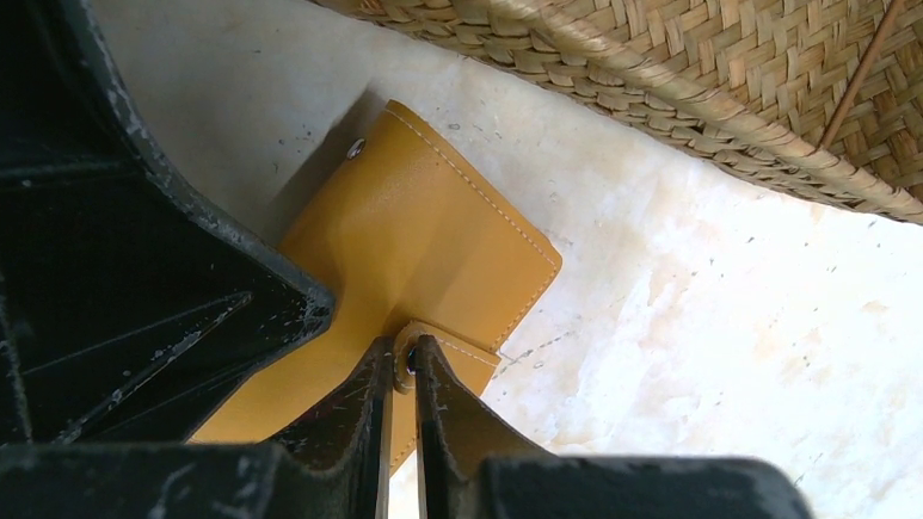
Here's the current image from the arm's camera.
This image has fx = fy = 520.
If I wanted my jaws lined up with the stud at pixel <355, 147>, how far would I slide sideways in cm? Roughly 1.2 cm left.
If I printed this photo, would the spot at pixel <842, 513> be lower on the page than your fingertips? Yes.
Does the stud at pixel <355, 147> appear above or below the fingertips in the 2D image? In the 2D image, the stud at pixel <355, 147> is above the fingertips.
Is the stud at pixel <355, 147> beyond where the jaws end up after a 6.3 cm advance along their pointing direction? No.
